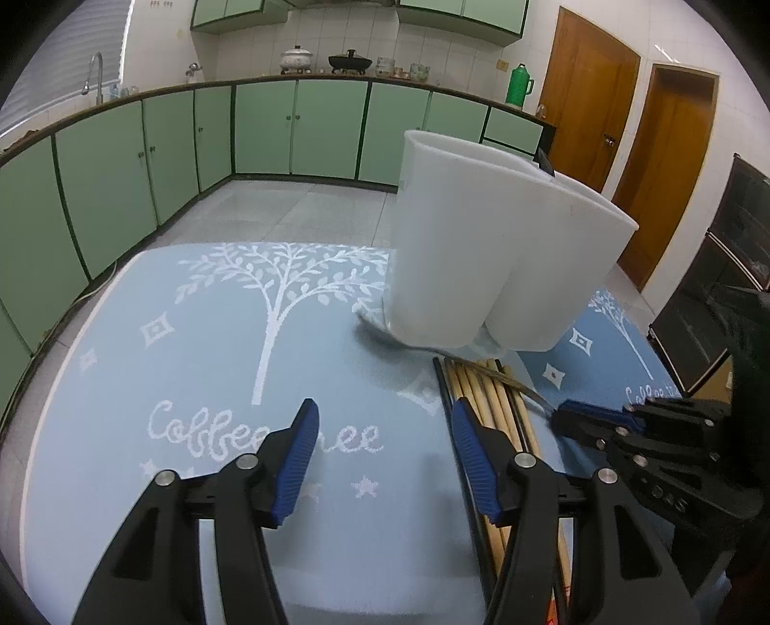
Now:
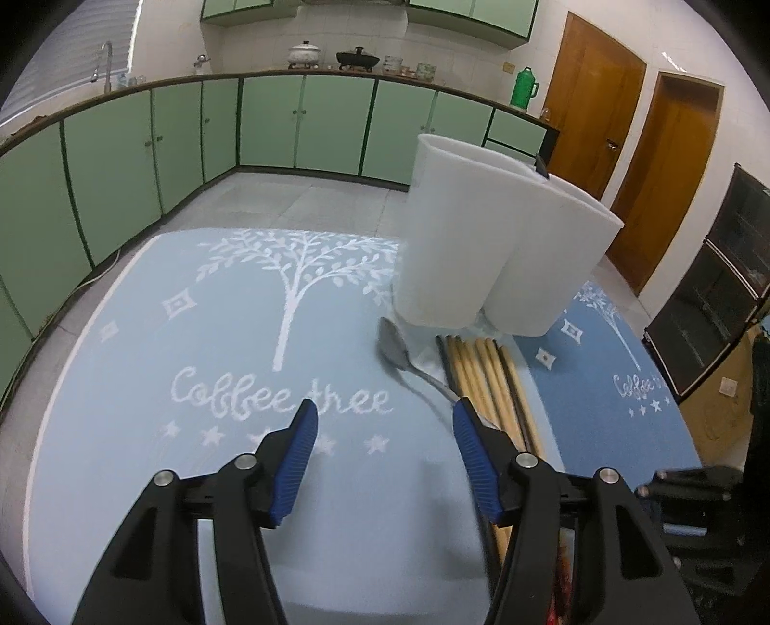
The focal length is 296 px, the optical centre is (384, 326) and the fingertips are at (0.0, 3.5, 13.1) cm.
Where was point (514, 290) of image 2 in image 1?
[520, 302]
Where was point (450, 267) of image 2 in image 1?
[446, 283]
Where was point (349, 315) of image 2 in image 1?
[336, 335]
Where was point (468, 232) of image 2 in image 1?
[466, 244]
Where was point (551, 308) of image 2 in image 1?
[560, 320]
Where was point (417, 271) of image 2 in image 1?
[409, 286]
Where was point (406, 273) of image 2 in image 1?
[397, 287]
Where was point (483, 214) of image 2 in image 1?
[483, 223]
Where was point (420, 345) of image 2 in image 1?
[415, 369]
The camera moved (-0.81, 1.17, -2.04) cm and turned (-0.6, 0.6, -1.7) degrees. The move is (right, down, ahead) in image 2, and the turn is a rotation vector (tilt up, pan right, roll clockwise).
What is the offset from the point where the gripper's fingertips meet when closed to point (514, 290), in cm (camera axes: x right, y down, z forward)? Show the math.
In image 1: (520, 302)
Lens distortion: too large to triangulate
Estimated depth ≈ 19.5 cm
Right of the camera ≈ 9.2 cm
Down from the camera ≈ -2.6 cm
From the fingertips = (right, down, depth) - fingertips = (9.2, -2.6, 19.5) - (0.0, 3.5, 13.1) = (9.2, -6.1, 6.4) cm
Is that point where the fingertips would close? no
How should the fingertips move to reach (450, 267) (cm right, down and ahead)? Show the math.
In image 1: (446, 283)
Lens distortion: small
With the camera's turn undone = (446, 283) rotated by (0.6, -0.6, 1.7) degrees = (444, 282)
Parallax in y = 282 - 267 = 15 px
Pixels from centre = 282 - 326 = -44 px
Depth = (focal length * move down - pixels from centre * move ahead) / parallax = (296 * 1.17 - (-44) * (-2.04)) / 15 = (346.32 - 89.76) / 15 = 256.56 / 15 = 17.1 cm
Right of the camera ≈ 3.9 cm
Down from the camera ≈ -3.6 cm
From the fingertips = (right, down, depth) - fingertips = (3.9, -3.6, 17.1) - (0.0, 3.5, 13.1) = (3.9, -7.1, 4.0) cm
Is that point where the fingertips would close? no
